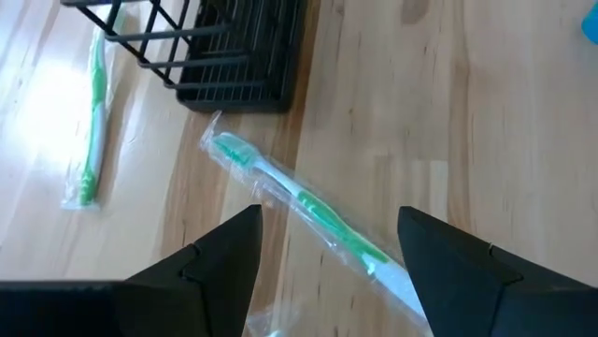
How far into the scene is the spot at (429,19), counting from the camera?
20.4 cm
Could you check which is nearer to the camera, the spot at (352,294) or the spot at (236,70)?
the spot at (352,294)
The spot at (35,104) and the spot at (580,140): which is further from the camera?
the spot at (35,104)
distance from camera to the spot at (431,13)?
20.5 cm
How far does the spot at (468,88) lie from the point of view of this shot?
18.3 cm
